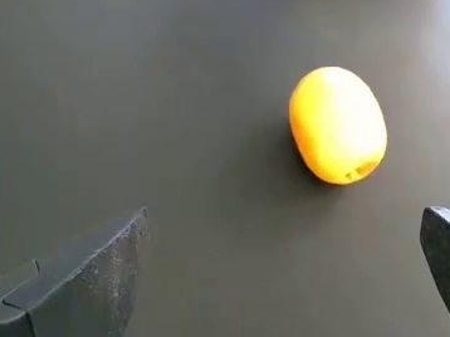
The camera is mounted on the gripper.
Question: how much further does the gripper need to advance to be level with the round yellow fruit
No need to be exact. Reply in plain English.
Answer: The fingertips would draw even with the round yellow fruit after a forward move of 0.15m.

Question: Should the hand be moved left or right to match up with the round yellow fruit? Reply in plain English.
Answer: Relative to the end effector, the round yellow fruit falls on the right.

